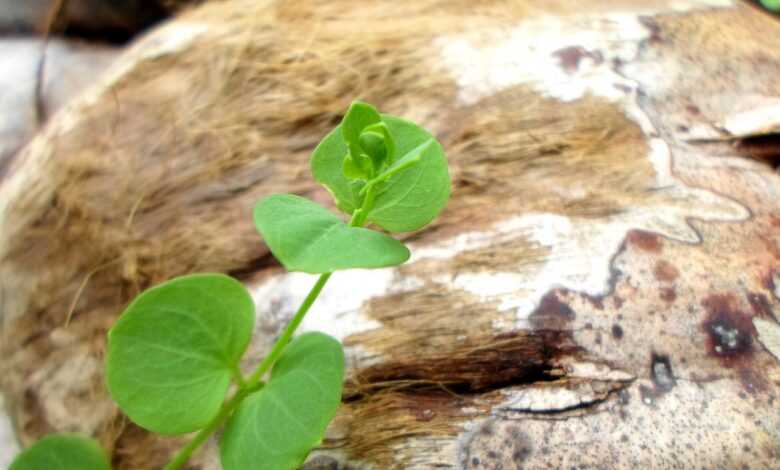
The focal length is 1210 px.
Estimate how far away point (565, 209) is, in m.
0.198
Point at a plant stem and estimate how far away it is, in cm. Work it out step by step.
Location: (288, 332)
Edges: (249, 387), (328, 273)
Apparent size = √((328 - 249)² + (387 - 273)²) = 139 px
Physical size ≈ 2.0 cm
Depth = focal length × physical size / apparent size = 1210 × 2.0 / 139 = 17.4 cm
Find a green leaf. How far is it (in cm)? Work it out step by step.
Location: (179, 350)
Edges: (133, 420), (227, 276)
Apparent size = √((227 - 133)² + (420 - 276)²) = 172 px
Physical size ≈ 2.4 cm
Depth = focal length × physical size / apparent size = 1210 × 2.4 / 172 = 16.9 cm
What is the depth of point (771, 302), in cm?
18.3
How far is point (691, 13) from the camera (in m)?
0.228
